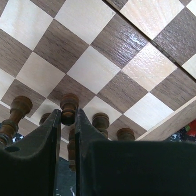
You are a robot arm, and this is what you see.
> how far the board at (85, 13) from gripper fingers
7.3 centimeters
